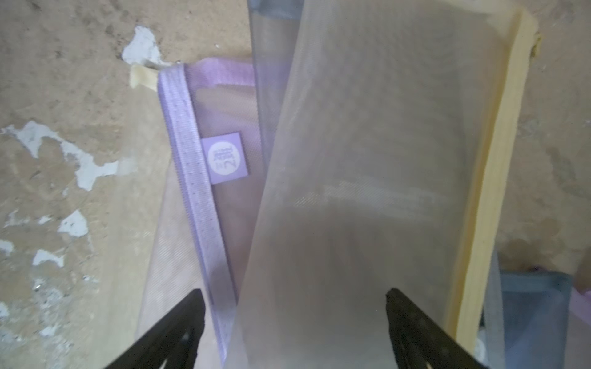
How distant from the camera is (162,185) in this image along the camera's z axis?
0.382 feet

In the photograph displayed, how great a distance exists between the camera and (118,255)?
0.117 meters

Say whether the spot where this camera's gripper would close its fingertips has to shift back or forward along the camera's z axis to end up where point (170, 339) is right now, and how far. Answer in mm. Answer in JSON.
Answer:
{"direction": "back", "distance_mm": 25}

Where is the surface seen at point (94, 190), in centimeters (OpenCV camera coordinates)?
(-11.1, 0.4, 11.5)

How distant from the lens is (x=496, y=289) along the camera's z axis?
4.30 inches

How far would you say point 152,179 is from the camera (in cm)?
11.6

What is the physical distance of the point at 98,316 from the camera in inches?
4.66

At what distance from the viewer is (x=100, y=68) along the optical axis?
11.2cm

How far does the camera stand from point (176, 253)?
118mm

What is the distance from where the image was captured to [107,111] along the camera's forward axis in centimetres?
11.3

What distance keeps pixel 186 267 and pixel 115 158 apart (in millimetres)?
69

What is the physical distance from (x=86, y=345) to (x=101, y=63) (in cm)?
14.8

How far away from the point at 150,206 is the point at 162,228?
14mm

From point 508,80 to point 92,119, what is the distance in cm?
21.7

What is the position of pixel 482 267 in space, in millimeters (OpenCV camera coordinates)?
(94, 39, 103)

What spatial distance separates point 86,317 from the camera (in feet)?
0.388

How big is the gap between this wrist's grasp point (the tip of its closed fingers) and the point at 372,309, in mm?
51

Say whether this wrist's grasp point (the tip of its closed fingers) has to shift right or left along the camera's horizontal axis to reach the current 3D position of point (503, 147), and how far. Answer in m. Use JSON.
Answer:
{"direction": "right", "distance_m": 0.103}

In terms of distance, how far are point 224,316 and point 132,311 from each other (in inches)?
2.38

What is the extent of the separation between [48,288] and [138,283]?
4.9 centimetres

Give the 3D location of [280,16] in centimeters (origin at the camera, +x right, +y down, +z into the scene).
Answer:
(-0.7, -8.4, 11.2)

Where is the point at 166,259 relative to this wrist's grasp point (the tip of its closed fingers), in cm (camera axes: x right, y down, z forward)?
(-7.4, -1.0, 2.3)
